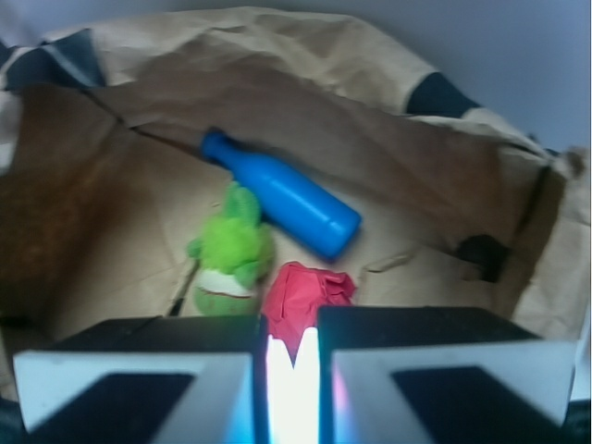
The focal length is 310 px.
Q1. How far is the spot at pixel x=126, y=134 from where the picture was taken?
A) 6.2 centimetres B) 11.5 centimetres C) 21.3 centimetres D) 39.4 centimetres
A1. C

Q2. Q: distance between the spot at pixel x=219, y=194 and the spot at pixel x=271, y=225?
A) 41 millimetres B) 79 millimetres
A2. A

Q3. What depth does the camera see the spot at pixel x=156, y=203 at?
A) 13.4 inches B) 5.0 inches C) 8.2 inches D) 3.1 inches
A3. C

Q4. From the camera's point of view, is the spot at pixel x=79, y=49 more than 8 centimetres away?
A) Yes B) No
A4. A

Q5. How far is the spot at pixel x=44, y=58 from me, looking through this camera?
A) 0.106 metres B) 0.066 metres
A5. A

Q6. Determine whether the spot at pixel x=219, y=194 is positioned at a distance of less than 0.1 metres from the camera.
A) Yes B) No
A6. B

